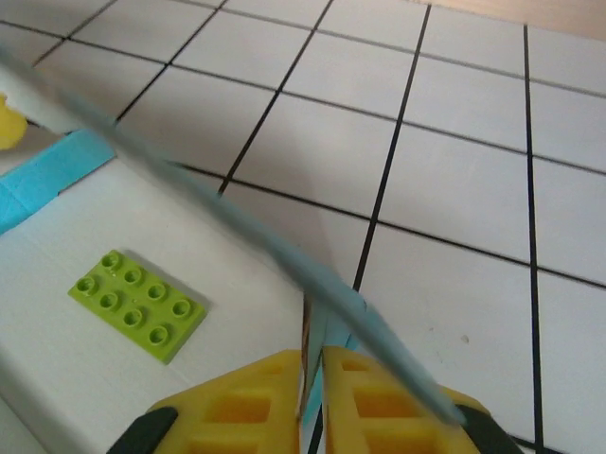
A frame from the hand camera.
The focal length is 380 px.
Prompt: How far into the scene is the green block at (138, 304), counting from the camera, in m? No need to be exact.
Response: around 0.19 meters

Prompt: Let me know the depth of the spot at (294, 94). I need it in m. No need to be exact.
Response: around 0.30 meters

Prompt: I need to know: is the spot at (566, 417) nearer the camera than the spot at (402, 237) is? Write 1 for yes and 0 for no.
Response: 1

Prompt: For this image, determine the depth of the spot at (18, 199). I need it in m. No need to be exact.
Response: around 0.21 meters

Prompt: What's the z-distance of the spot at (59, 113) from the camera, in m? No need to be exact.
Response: around 0.26 meters

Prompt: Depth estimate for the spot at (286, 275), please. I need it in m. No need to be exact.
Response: around 0.21 meters

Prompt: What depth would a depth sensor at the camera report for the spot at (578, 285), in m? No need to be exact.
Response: around 0.22 meters

